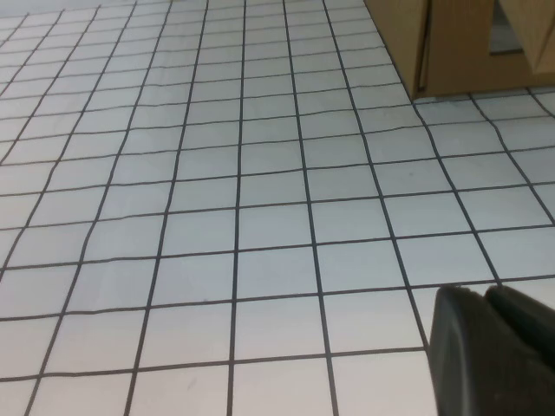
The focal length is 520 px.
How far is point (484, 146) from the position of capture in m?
0.374

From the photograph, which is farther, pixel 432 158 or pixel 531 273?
pixel 432 158

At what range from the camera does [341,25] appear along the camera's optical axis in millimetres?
563

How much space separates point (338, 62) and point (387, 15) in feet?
0.207

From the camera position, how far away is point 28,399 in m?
0.249

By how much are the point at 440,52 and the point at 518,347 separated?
352 mm

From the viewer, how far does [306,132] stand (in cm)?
40.8

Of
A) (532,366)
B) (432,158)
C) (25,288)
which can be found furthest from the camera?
(432,158)

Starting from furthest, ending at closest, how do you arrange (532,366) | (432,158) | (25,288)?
1. (432,158)
2. (25,288)
3. (532,366)

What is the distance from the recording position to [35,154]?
41.5 cm

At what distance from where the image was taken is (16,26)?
0.642 meters

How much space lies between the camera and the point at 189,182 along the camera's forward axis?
1.216ft

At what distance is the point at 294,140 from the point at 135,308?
18.2 cm

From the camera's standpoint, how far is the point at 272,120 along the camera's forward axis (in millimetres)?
426

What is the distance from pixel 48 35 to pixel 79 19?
0.048m

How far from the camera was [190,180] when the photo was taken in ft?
1.222

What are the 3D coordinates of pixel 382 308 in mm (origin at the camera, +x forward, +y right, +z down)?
(273, 57, 49)

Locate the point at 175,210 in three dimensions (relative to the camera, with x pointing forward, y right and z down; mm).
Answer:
(348, -64, -3)

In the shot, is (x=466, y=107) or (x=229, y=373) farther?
(x=466, y=107)

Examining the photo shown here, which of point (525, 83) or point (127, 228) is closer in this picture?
point (127, 228)

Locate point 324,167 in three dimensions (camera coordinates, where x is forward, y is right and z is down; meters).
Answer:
(0.371, 0.037, -0.033)

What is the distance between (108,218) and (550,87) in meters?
0.355
